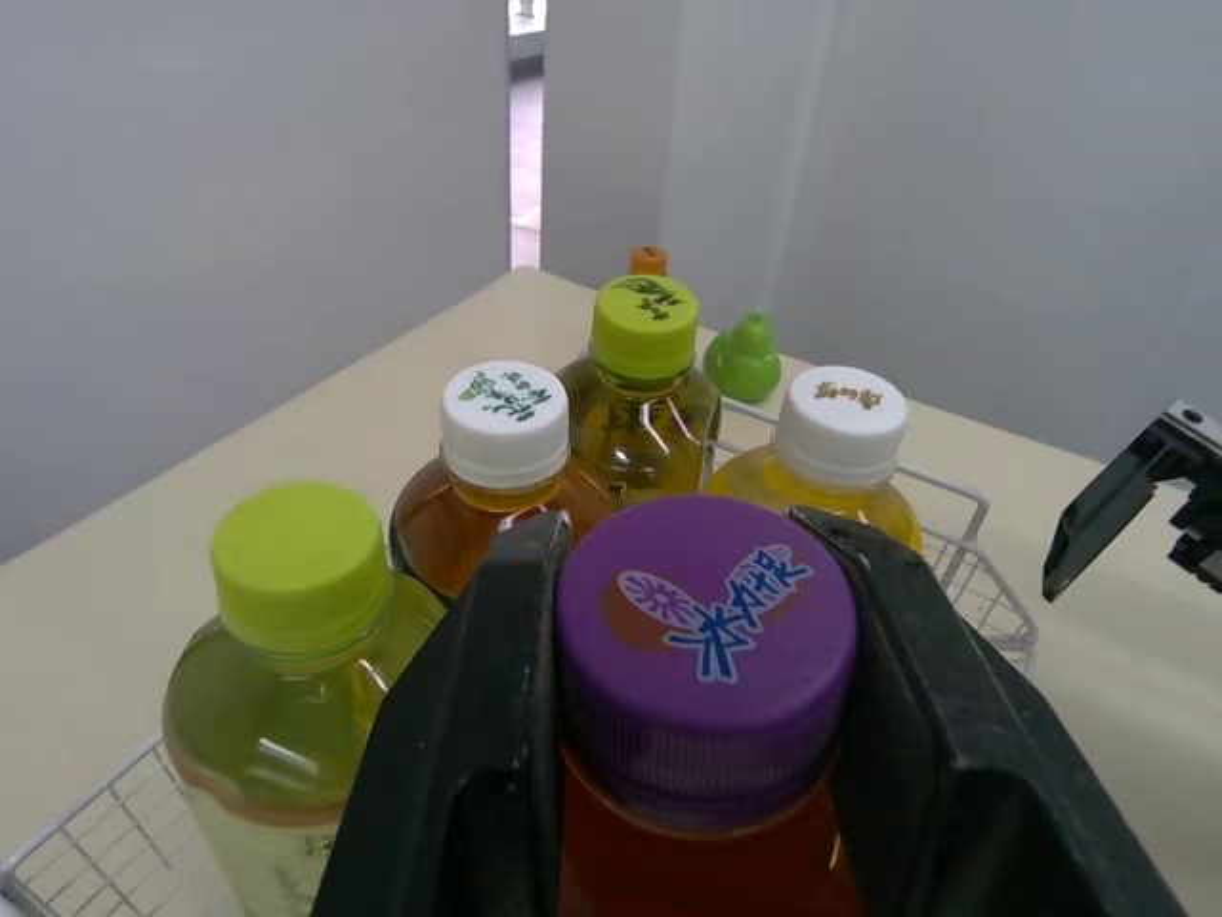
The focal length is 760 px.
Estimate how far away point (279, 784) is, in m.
0.14
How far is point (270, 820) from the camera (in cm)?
14.6
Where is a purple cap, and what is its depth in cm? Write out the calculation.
Pixel: (707, 616)
Endpoints: (706, 497), (706, 828)
Span in pixels = 828 − 497 = 331 px
Actual span ≈ 3.4 cm
Depth = focal length × actual span ÷ span in pixels = 760 × 3.4 ÷ 331 = 7.8 cm
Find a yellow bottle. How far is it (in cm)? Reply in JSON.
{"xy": [829, 457], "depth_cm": 18.4}
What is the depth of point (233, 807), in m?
0.15
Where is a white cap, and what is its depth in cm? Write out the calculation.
Pixel: (503, 409)
Endpoints: (442, 425), (568, 425)
Span in pixels = 568 − 442 = 126 px
Actual span ≈ 2.9 cm
Depth = focal length × actual span ÷ span in pixels = 760 × 2.9 ÷ 126 = 17.5 cm
